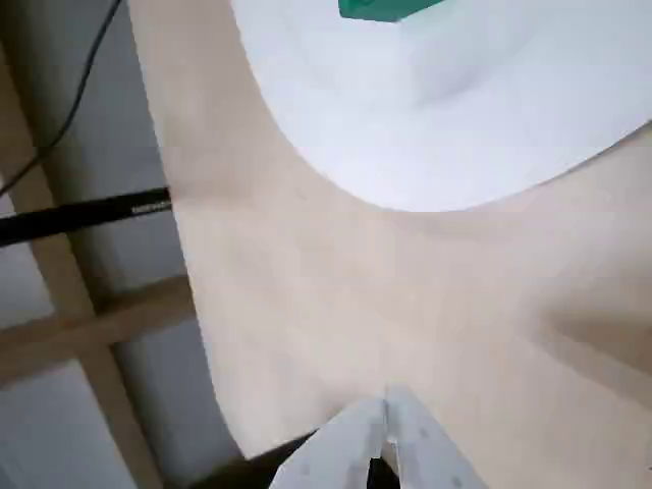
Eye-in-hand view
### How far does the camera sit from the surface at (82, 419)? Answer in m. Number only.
0.686

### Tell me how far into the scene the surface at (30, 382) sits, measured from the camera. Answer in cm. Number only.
61.9

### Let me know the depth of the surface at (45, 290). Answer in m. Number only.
0.617

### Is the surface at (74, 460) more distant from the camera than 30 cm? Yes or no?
yes

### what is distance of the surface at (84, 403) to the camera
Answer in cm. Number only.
67.9

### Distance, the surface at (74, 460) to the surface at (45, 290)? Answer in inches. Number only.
14.0

